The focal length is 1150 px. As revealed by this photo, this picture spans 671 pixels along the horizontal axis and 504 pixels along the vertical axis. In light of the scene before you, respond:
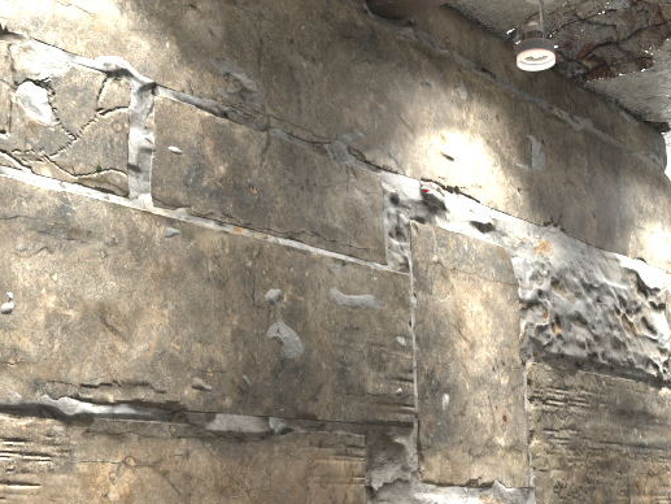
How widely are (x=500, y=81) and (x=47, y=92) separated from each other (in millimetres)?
1171

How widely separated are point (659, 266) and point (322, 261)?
134cm

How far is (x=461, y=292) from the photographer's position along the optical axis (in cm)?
215

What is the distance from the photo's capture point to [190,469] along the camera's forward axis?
1.57 m

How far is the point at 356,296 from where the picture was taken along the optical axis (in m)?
1.90

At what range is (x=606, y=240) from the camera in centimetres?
268

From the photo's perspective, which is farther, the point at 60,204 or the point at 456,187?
the point at 456,187

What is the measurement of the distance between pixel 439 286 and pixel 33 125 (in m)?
0.87

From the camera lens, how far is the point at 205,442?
1.60 meters

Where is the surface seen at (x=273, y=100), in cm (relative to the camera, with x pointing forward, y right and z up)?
(183, -10, 24)

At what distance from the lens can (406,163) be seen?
2090mm

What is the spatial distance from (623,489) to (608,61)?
976 mm

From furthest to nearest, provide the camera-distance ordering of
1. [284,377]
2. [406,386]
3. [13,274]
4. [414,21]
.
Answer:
[414,21]
[406,386]
[284,377]
[13,274]

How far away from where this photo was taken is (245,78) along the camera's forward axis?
1.79 meters

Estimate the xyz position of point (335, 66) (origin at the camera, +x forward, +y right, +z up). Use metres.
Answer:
(1.97, 0.00, 0.32)

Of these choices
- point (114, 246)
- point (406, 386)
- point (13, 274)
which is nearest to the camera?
point (13, 274)

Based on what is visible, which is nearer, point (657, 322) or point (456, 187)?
point (456, 187)

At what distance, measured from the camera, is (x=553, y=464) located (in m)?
2.30

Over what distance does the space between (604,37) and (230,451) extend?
4.50 ft

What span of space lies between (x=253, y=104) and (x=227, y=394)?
0.45 metres

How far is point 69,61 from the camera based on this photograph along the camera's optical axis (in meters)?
1.54

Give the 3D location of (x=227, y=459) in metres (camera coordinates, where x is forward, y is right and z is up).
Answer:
(1.63, -0.15, -0.29)
